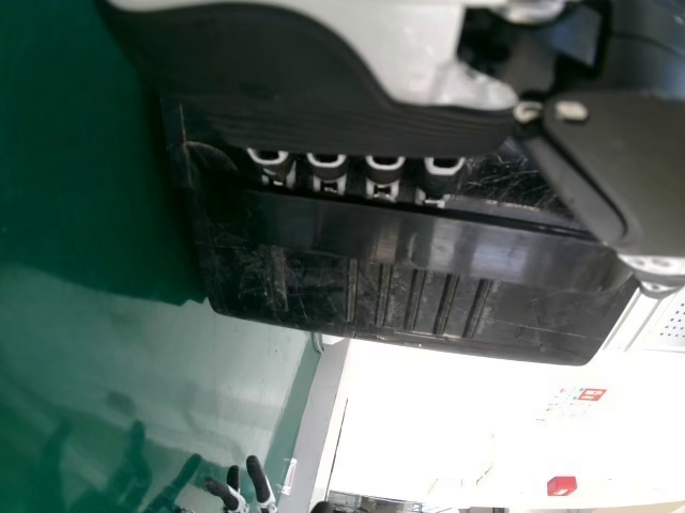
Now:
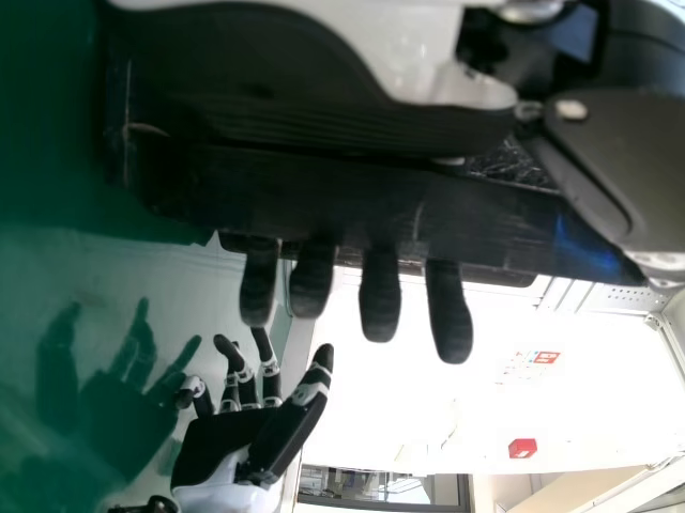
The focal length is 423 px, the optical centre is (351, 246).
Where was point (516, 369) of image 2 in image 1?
[559, 406]
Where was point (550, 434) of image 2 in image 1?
[591, 471]
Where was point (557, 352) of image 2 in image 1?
[603, 389]
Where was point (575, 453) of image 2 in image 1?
[615, 491]
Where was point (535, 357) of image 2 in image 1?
[580, 394]
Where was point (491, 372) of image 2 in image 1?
[533, 408]
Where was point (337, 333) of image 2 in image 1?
[373, 365]
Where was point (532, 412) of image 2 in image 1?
[574, 449]
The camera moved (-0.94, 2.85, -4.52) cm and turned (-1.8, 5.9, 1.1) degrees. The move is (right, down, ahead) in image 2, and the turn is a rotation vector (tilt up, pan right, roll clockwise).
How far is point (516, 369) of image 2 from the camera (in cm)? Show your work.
Same point in image 1: (559, 406)
Lens distortion: too large to triangulate
Estimated depth ≈ 91.3 cm
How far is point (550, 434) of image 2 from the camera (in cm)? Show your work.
Same point in image 1: (591, 471)
Lens distortion: too large to triangulate
Estimated depth ≈ 104.1 cm
